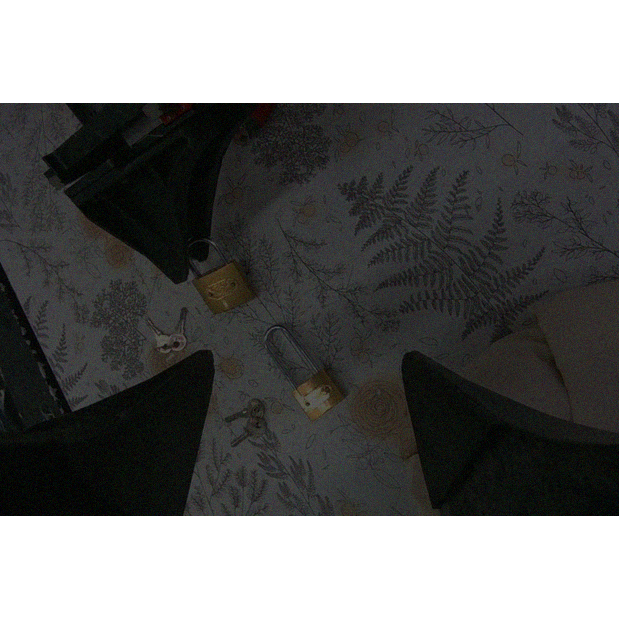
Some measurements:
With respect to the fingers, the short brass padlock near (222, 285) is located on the left.
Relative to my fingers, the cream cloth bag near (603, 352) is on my right.
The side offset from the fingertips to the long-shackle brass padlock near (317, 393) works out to 0.6 cm to the right.
